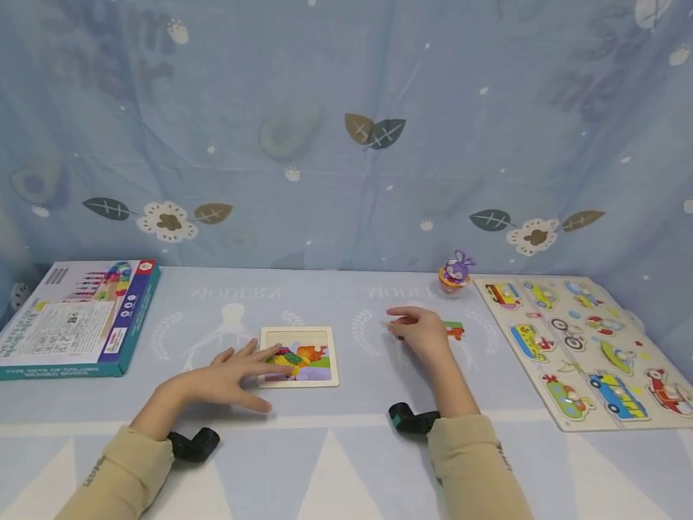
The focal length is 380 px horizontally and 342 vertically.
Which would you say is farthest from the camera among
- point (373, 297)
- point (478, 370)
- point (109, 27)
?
point (373, 297)

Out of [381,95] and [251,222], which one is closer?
[381,95]

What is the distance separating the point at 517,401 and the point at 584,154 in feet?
1.326

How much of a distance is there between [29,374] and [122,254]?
0.253 m

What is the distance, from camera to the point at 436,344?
510 millimetres

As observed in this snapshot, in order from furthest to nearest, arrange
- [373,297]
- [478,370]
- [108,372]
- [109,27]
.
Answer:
[373,297] > [478,370] > [108,372] > [109,27]

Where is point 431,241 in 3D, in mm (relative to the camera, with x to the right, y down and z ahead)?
(149, -36, 693)

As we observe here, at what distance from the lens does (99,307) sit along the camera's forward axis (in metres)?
0.538

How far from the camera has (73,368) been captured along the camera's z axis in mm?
473

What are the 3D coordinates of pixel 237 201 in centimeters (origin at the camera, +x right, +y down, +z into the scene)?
(-17.5, -10.3, 59.9)

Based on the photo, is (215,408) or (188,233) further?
(188,233)

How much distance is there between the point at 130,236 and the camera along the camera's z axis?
61.7cm

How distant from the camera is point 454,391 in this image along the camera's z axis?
0.466 m

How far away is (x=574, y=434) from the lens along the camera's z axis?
20.43 inches

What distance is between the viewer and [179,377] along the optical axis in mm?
426

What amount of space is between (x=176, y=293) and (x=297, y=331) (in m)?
0.225

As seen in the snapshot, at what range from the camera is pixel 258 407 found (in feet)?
1.448

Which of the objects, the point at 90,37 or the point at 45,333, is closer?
the point at 90,37

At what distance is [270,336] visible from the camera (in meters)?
0.575

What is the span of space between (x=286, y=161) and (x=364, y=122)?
4.90 inches

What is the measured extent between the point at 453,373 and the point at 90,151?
582mm

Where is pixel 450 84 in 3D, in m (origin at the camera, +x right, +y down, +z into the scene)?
(0.132, -0.250, 0.504)

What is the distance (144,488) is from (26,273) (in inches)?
20.36
